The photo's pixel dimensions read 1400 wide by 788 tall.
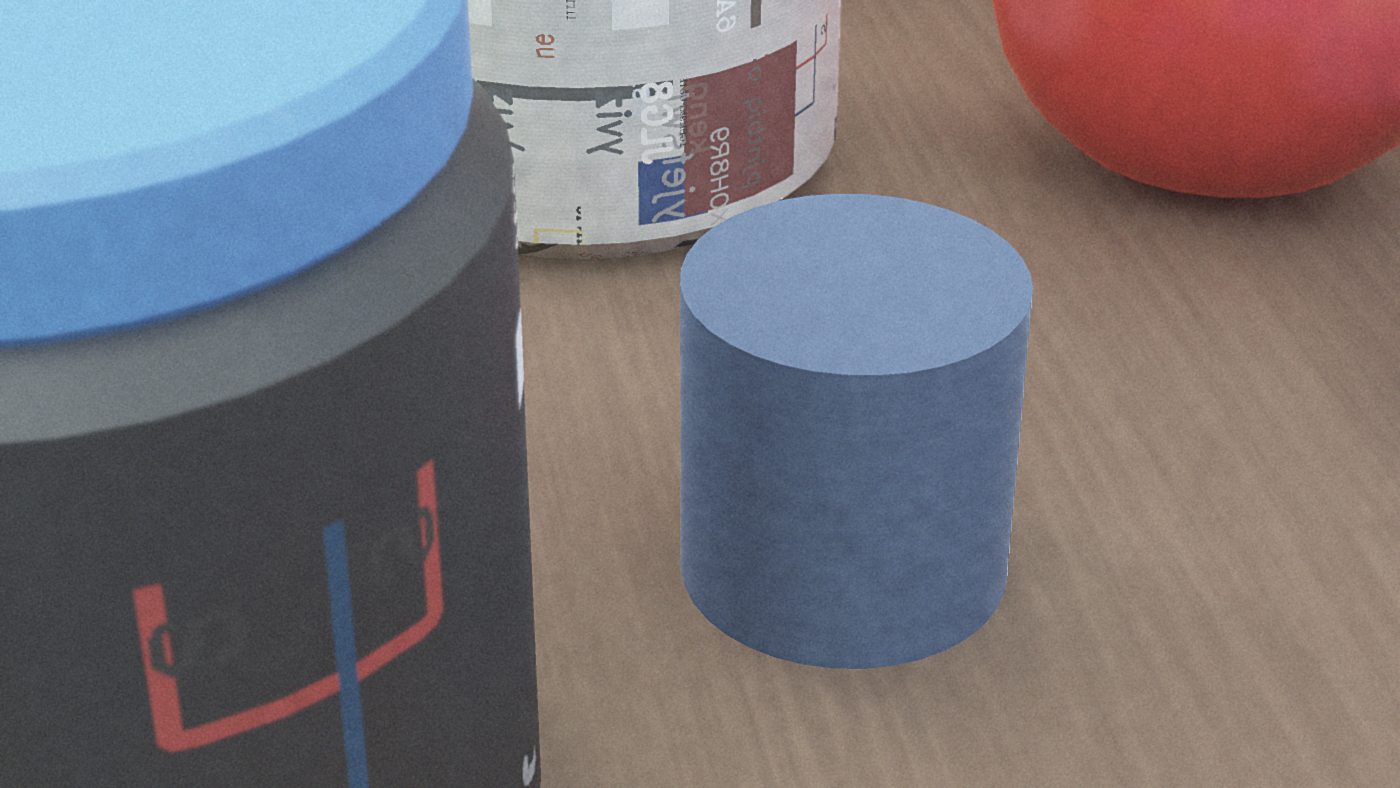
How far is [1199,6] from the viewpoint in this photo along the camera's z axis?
0.34 meters

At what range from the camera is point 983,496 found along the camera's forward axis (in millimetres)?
284

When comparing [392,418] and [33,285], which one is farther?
[392,418]

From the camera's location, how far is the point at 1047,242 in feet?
1.23

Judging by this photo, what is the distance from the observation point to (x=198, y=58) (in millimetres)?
196

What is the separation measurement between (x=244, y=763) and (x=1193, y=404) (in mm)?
167

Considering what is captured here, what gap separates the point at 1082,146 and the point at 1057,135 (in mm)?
28

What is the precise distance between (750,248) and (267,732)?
10.1 centimetres

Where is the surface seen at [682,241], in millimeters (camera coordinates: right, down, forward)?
(-3, -23, 368)

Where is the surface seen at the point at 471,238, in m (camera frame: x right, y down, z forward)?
(-0.019, -0.013, 0.211)

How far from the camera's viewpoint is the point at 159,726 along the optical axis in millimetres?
205

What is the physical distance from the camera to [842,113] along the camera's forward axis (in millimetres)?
408

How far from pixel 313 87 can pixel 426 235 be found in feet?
0.07

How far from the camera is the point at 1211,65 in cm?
34.6

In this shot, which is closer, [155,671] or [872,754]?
[155,671]

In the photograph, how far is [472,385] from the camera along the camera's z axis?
0.21 metres

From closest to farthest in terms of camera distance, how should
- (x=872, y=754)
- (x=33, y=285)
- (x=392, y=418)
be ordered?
(x=33, y=285), (x=392, y=418), (x=872, y=754)

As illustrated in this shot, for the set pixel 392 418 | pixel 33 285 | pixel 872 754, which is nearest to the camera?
pixel 33 285

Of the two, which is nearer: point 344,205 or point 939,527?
point 344,205

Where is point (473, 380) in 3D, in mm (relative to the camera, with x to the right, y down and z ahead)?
(-20, -1, 215)

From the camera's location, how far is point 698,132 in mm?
355

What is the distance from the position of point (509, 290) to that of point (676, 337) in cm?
12.9

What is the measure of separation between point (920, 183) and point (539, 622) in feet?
0.40
